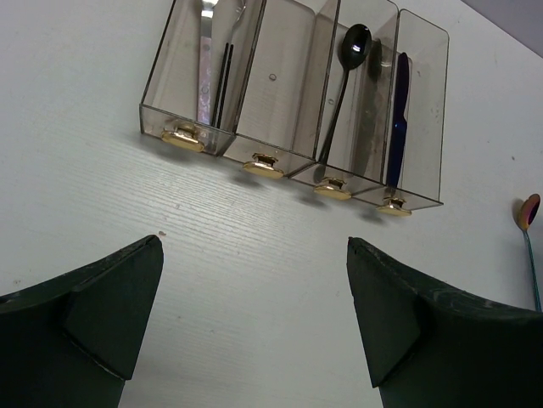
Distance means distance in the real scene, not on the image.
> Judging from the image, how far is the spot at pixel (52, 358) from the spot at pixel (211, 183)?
10.7 inches
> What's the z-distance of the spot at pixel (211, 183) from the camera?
13.3 inches
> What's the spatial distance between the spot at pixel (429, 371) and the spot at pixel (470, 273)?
17.4 inches
